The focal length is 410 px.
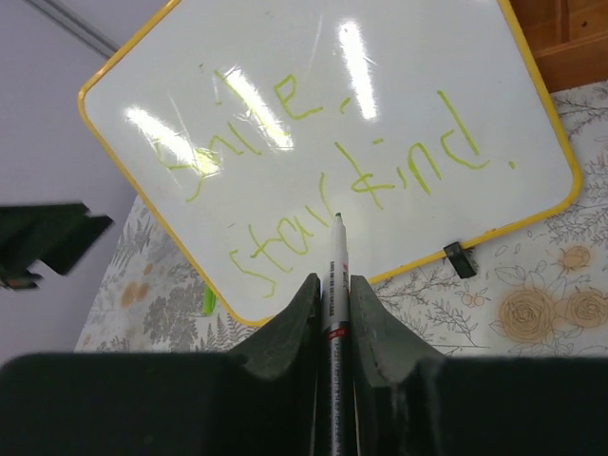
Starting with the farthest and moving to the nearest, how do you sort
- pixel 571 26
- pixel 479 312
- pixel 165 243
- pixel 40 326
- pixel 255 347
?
pixel 40 326 → pixel 165 243 → pixel 571 26 → pixel 479 312 → pixel 255 347

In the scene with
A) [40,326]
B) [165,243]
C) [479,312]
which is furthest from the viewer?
[40,326]

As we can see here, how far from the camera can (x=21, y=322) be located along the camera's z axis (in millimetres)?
733

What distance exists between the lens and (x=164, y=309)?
0.613 meters

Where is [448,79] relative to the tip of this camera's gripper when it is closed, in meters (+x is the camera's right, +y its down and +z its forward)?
(0.086, -0.121, 0.123)

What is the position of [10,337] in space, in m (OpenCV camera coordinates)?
(-0.486, 0.183, 0.721)

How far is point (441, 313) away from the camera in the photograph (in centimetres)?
34.0

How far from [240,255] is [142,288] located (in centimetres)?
34.8

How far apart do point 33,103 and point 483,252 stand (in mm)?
800

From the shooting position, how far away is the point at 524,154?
27.4cm

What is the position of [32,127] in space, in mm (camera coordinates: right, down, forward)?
(-475, -176, 764)

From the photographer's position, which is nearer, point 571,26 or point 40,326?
point 571,26

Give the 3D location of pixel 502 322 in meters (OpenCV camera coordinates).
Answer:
(0.154, 0.073, 0.305)

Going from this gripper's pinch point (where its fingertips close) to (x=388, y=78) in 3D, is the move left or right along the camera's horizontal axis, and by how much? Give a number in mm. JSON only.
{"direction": "right", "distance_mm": 47}

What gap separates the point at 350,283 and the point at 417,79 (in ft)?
0.652

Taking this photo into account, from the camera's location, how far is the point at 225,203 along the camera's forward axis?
15.09 inches

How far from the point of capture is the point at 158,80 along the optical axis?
0.352 metres

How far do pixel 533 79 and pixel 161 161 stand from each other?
0.310 meters

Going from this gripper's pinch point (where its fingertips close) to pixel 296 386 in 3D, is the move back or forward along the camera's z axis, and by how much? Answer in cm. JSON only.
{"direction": "back", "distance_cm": 8.3}

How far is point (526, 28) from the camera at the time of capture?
39.2 centimetres

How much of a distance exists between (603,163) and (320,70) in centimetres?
23.1

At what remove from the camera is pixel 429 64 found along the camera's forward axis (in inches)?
10.72

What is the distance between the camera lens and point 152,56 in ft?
1.128

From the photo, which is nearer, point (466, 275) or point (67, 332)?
point (466, 275)

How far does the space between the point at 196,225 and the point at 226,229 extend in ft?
0.109

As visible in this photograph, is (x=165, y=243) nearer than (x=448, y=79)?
No

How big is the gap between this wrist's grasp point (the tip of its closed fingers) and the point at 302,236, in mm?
221
